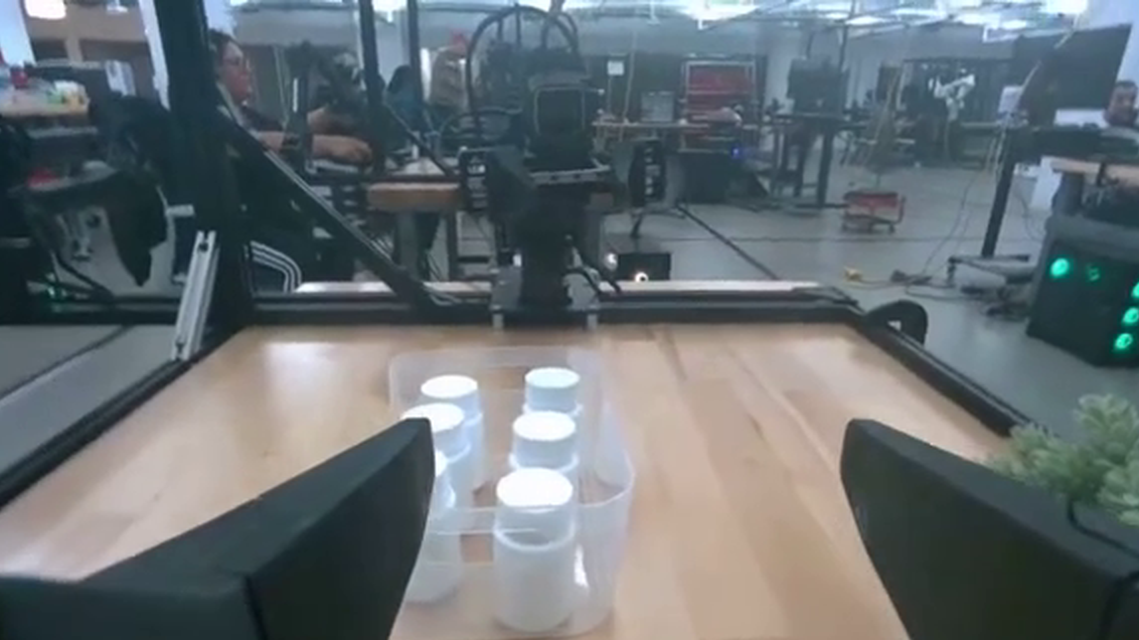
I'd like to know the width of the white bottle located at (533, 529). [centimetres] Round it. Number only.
4
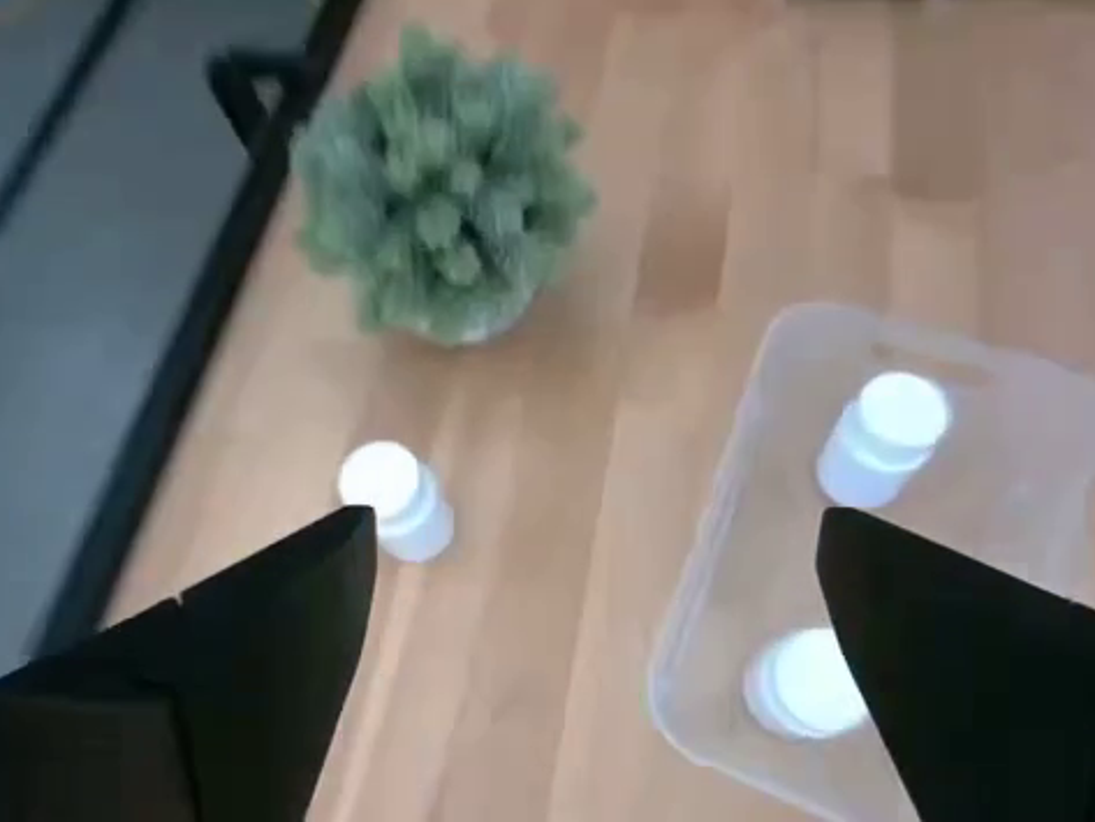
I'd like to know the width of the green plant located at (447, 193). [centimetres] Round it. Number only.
13
